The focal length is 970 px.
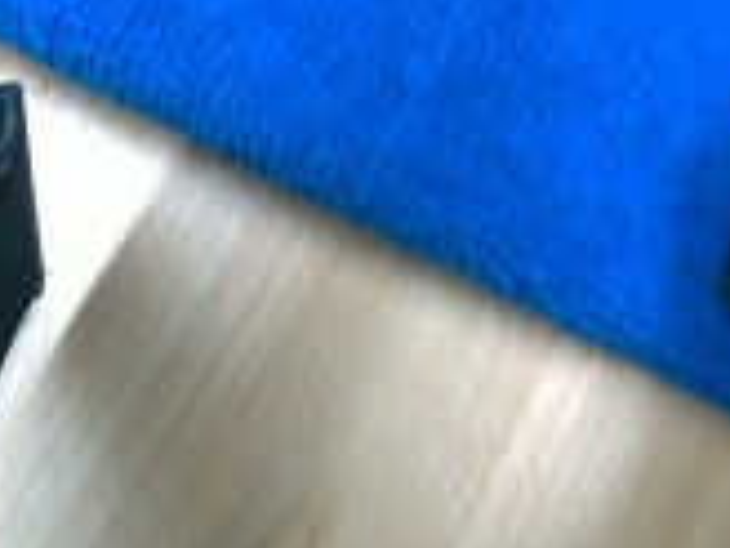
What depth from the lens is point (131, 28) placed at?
0.113 m

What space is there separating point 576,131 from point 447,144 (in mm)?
13

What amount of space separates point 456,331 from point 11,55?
0.063m

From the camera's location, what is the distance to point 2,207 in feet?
0.286

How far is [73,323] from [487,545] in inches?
1.97

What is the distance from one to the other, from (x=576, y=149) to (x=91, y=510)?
0.062m

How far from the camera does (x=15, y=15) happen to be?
0.376 feet

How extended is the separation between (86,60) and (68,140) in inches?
0.40

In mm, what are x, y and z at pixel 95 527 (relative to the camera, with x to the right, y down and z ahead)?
(-28, 26, 103)

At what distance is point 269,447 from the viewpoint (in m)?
0.104

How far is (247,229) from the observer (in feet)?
0.358

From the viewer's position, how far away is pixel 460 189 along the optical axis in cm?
10.4

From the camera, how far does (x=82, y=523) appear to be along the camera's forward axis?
4.04 inches

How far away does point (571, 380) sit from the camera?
10.4 centimetres

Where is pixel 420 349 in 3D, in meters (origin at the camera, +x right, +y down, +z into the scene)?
(0.006, 0.008, 0.106)

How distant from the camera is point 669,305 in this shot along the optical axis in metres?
0.104

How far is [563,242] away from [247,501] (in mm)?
43

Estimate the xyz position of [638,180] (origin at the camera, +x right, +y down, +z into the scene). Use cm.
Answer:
(2.7, -0.9, 9.7)
